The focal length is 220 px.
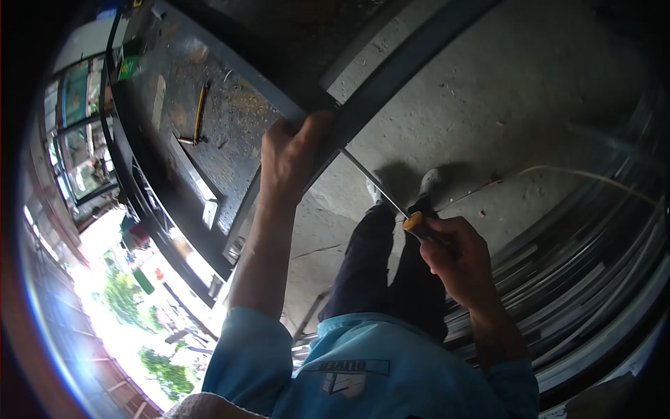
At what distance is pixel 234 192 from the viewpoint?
37.5 cm

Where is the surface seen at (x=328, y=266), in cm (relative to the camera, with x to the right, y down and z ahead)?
(-18.7, 43.1, 149.8)

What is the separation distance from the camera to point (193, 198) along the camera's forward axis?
0.43m

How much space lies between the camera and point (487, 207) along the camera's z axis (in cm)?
92.2

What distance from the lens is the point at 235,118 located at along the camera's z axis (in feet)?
0.97

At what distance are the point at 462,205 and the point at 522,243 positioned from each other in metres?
0.42

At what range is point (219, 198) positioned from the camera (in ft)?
1.31

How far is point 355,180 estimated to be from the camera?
1.09 metres

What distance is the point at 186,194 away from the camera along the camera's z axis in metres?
0.44

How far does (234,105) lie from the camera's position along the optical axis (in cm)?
28.5

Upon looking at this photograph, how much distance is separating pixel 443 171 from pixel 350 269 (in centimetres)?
62.7

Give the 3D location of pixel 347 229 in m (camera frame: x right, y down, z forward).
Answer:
(-0.041, 0.141, 1.308)

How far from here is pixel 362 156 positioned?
3.300 ft

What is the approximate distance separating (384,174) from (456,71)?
0.59m

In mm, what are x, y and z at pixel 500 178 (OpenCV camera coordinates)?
(691, -130, 842)

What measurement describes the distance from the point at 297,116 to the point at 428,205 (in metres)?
0.82
